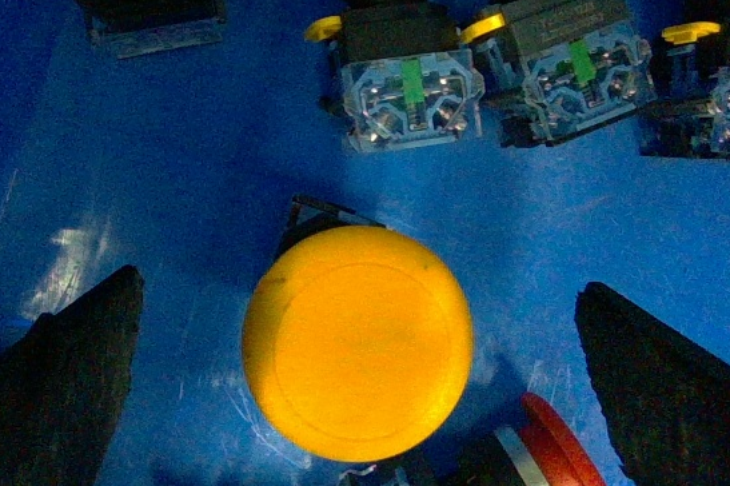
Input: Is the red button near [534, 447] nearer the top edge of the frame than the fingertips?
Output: No.
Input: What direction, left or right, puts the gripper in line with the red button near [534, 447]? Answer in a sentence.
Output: To reach the red button near [534, 447], the hand has to go right.
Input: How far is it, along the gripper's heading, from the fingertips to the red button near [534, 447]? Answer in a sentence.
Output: The remaining forward travel before the fingers are even with the red button near [534, 447] is 0.7 centimeters.
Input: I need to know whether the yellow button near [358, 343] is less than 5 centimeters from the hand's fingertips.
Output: yes
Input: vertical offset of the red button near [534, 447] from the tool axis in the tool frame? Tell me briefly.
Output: Go 6.4 centimeters down.
